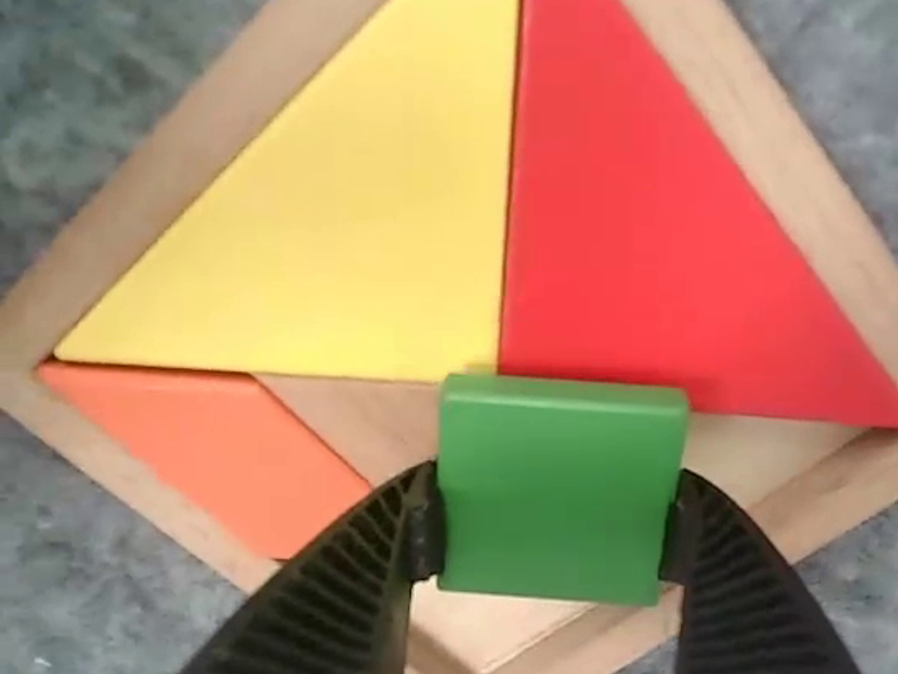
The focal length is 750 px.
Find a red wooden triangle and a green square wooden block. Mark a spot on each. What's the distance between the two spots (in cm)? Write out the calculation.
Red wooden triangle: pixel (642, 227), depth ≈ 11.9 cm
Green square wooden block: pixel (560, 482), depth ≈ 12.6 cm
Gap in the image plane ≈ 4.4 cm
Depth gap = 12.6 − 11.9 = 0.7 cm
Distance = √(gap in the image plane² + depth gap²) = √(4.4² + 0.7²) = 4.5 cm
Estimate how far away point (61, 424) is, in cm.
13.5
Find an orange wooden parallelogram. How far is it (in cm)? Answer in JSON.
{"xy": [216, 449], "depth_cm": 13.8}
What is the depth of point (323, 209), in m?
0.120
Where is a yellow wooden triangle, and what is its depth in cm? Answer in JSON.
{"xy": [347, 211], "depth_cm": 12.0}
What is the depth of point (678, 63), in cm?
10.4
